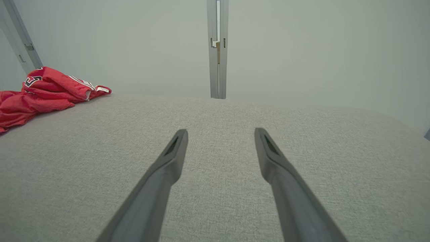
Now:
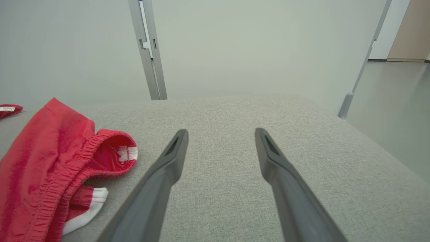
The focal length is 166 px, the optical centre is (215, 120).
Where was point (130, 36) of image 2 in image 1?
[202, 34]
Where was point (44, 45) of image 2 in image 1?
[128, 38]
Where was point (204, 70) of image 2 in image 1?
[269, 74]
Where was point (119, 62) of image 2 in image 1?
[188, 59]
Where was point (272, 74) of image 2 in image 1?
[348, 85]
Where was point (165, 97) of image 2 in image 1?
[224, 97]
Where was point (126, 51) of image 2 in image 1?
[196, 49]
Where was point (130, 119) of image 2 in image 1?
[203, 116]
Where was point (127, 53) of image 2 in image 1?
[196, 51]
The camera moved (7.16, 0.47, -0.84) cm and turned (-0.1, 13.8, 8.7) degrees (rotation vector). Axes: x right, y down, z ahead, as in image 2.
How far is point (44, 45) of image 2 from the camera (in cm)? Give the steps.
Match in image 1: (128, 38)
Lens distortion: too large to triangulate
Depth by eye: about 62.0 cm
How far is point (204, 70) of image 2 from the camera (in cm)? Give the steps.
Match in image 1: (269, 74)
Lens distortion: small
Without the rotation = (269, 74) rotated by (0.1, -13.8, -8.7) degrees = (220, 71)
Shift in x = 220 - 204 = 16 px
Pixels from centre = 220 - 215 = 5 px
Depth = (focal length * move right - pixels from centre * move ahead) / shift = (166 * 7.16 - 5 * (-0.84)) / 16 = (1188.56 - (-4.2)) / 16 = 1192.76 / 16 = 74.5 cm
